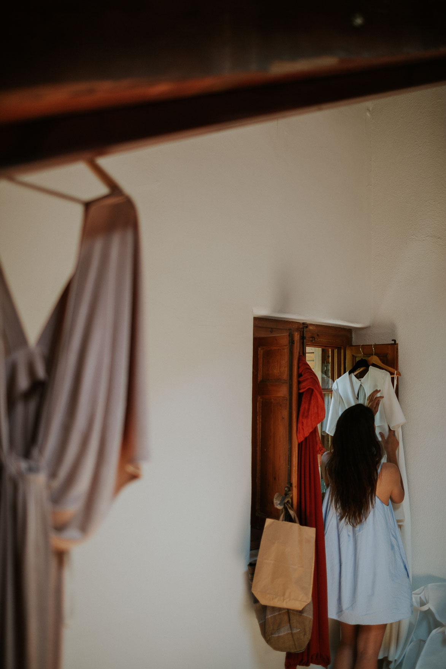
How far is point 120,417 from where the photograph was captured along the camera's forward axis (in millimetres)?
772

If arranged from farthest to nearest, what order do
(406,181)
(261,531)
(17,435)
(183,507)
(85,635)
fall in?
(406,181) > (261,531) > (183,507) > (85,635) > (17,435)

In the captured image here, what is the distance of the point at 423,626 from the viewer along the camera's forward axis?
2.64 metres

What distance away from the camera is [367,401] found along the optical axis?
9.31 ft

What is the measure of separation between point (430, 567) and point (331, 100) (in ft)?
9.56

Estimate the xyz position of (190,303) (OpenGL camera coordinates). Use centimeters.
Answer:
(-15, 15, -220)

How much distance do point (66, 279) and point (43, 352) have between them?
3.06ft

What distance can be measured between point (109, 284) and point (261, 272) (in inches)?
68.6

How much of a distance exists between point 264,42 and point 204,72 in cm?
11

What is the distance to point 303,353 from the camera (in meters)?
2.88

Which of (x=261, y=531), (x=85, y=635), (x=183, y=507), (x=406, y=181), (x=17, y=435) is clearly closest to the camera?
(x=17, y=435)

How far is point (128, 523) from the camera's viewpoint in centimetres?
193

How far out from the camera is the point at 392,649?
269 cm

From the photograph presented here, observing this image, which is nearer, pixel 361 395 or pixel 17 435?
pixel 17 435

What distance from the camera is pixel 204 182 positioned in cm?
227

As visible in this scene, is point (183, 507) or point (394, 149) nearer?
point (183, 507)

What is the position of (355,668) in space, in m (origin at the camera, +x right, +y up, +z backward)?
(0.71, -1.79, -2.48)

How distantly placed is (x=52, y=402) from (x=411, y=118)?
317 cm

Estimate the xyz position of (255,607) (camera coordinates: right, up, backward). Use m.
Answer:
(0.16, -1.33, -2.25)

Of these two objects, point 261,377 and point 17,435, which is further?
point 261,377

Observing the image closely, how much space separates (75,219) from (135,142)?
123 cm

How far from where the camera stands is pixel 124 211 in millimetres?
853

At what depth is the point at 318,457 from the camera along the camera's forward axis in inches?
103
